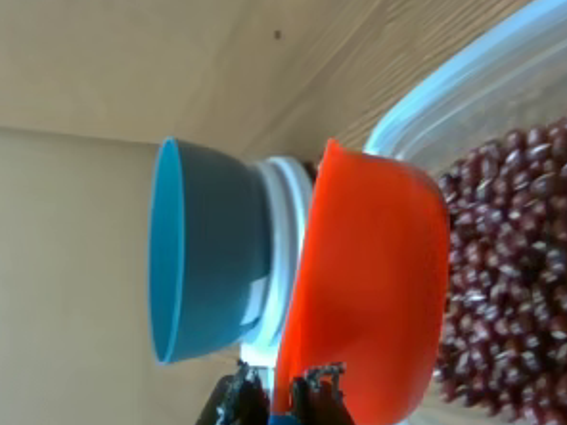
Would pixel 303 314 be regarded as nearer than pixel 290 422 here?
No

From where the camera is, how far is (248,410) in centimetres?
8.0

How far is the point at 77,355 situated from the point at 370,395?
1146 millimetres

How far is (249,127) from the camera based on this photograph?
643 mm

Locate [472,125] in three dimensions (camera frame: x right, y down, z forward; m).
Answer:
(0.060, -0.028, 0.196)

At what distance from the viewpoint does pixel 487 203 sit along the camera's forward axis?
0.675 feet

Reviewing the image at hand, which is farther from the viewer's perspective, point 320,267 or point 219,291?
point 219,291

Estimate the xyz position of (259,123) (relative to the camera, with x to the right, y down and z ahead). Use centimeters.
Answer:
(-2.3, -8.9, 61.3)

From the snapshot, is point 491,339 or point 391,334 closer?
point 391,334

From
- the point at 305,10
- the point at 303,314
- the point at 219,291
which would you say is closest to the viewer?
the point at 303,314

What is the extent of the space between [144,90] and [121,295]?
450 millimetres

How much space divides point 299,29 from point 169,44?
32.3 centimetres

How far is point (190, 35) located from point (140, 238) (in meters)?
0.572

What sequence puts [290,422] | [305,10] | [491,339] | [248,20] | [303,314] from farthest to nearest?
[248,20] > [305,10] > [491,339] > [303,314] > [290,422]

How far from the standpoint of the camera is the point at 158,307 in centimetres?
52.2

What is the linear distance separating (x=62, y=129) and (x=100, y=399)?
19.93 inches

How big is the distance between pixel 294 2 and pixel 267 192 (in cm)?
19.1

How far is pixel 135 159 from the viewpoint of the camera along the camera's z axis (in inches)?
49.27

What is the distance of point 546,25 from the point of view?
143mm

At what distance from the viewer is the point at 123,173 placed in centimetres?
124.0

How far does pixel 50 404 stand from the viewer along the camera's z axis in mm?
1149

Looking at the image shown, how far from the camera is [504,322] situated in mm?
199

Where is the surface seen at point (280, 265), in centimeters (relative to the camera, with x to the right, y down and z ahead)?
(-0.2, 3.5, 42.2)
